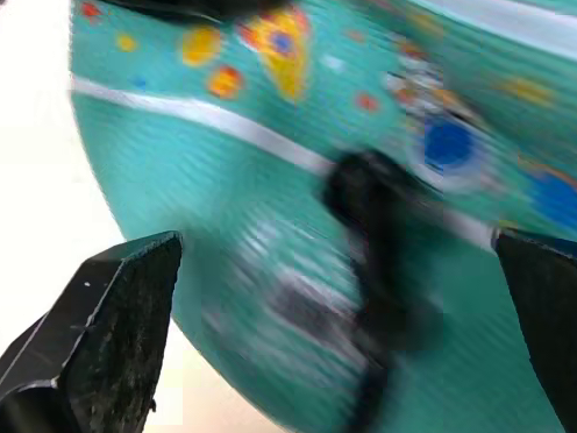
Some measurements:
The depth offset of the point at (x=223, y=189) relative to the point at (x=553, y=394) is 4 centimeters.
Measured from the camera, the point at (x=360, y=158) is 11 centimeters away.
The point at (x=360, y=158) and the point at (x=491, y=174) sit about 3 centimeters from each other.
The point at (x=485, y=219) appears at a camera distance of 10 centimeters.
